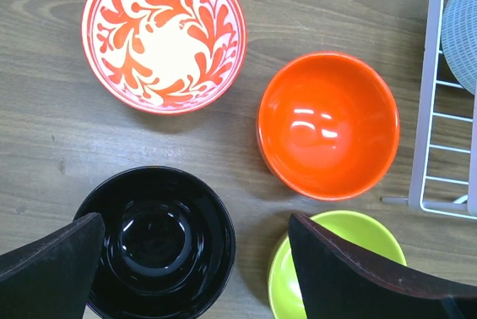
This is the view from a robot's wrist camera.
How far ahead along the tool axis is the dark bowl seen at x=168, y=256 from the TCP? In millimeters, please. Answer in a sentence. Along where the gripper points, the separation between its tips and the dark bowl seen at x=168, y=256 is 42 millimeters.
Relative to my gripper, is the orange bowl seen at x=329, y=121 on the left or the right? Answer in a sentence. To reach the orange bowl seen at x=329, y=121, the hand has to go right.
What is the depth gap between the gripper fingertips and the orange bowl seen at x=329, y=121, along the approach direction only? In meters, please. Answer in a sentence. The along-axis distance from the fingertips to the orange bowl seen at x=329, y=121 works out to 0.133 meters.
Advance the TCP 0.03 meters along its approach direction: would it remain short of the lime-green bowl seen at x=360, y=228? Yes
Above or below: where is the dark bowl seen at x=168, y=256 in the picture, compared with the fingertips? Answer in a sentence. The dark bowl seen at x=168, y=256 appears below the fingertips in the picture.
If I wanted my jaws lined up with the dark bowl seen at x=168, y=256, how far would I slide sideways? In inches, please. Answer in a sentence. The side offset from the fingertips to the dark bowl seen at x=168, y=256 works out to 1.0 inches left.
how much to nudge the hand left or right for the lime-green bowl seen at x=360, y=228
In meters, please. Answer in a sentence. The off-center distance of the lime-green bowl seen at x=360, y=228 from the gripper centerline is 0.128 meters right.
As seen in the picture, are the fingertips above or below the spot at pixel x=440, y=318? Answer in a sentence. In the picture, the fingertips are above the spot at pixel x=440, y=318.
